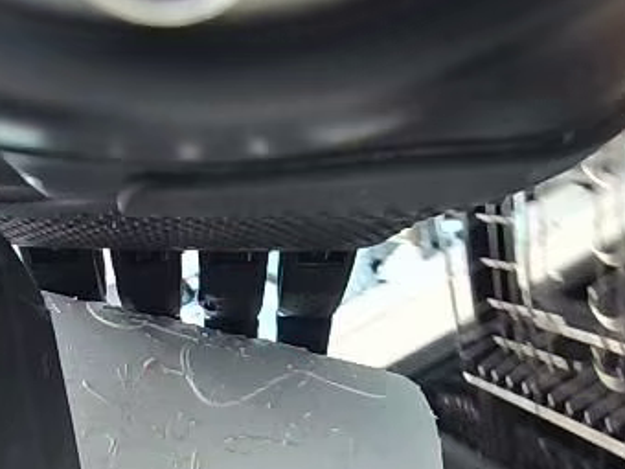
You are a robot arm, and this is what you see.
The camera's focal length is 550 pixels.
The real-world distance between the spot at column 511, row 350 and the spot at column 153, row 28 is approximately 647 mm.
The real-world distance between the spot at column 146, row 343 and the spot at column 210, row 203 is approximately 49 mm.
The real-world distance between the spot at column 212, row 214 and the spot at column 151, row 401 is approximately 44 mm.
Between the spot at column 546, row 344 and the spot at column 212, row 214, the one lying at greater depth is the spot at column 546, row 344.
The spot at column 146, row 343 lies at roughly 102 mm from the camera.
Measured from the camera, the spot at column 151, row 401 is 93 mm away.
From the lens, the spot at column 511, row 350 is about 637 mm away.
